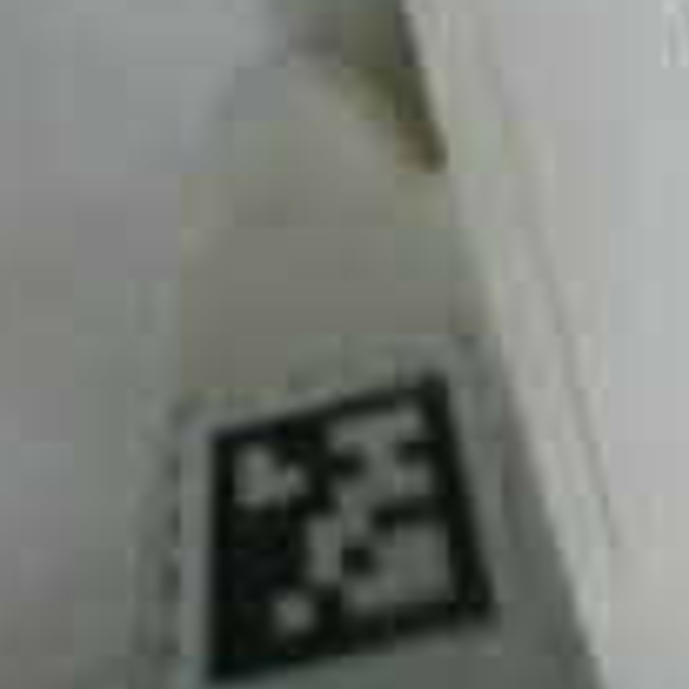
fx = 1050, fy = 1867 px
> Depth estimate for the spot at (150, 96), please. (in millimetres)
roughly 131 mm
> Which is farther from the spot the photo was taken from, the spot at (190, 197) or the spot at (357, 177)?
the spot at (190, 197)
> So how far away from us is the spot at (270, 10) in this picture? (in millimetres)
roughly 129 mm
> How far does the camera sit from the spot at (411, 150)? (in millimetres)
roughly 119 mm
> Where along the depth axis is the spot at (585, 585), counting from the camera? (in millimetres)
roughly 124 mm
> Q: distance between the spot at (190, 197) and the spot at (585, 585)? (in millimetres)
roughly 55 mm
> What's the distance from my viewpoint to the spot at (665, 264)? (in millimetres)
roughly 114 mm
